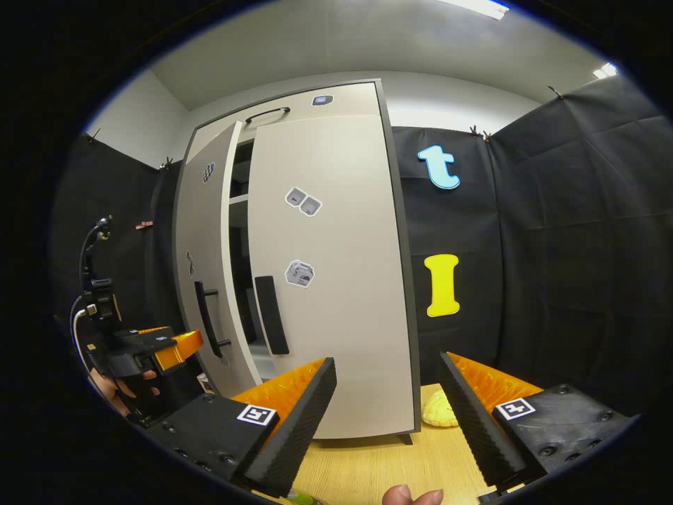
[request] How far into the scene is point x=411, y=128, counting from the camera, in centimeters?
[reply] 96.9 centimeters
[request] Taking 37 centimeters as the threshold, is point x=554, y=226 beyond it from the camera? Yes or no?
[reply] yes
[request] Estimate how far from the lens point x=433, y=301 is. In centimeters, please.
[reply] 93.9 centimeters
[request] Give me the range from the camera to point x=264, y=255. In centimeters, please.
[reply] 36.9 centimeters
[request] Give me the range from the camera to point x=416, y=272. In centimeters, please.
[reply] 94.5 centimeters
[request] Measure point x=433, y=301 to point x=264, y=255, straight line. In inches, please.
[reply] 33.1 inches
